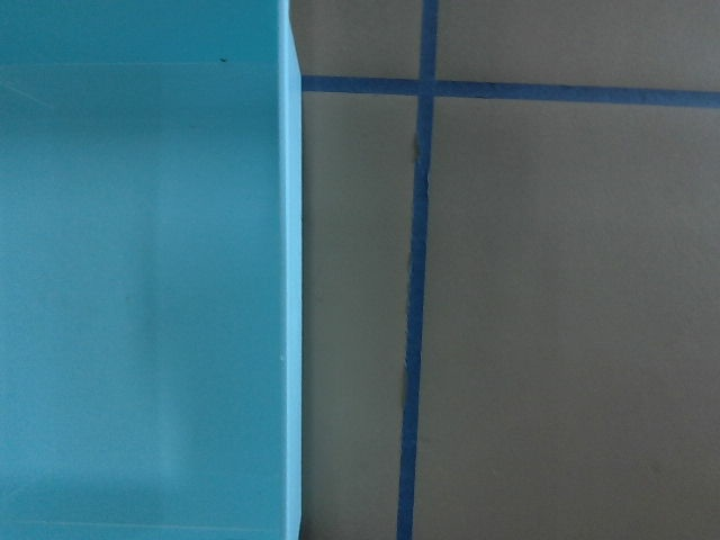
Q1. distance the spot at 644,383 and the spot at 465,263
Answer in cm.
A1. About 14.1 centimeters, straight-line.

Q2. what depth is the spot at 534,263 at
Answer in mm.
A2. About 340 millimeters.

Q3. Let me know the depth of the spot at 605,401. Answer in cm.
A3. The depth is 34.2 centimeters.

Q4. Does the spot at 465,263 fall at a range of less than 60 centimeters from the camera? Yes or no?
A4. yes

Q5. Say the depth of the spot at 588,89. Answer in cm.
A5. 33.7 centimeters, roughly.

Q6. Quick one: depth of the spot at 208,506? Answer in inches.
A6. It's 13.7 inches away.

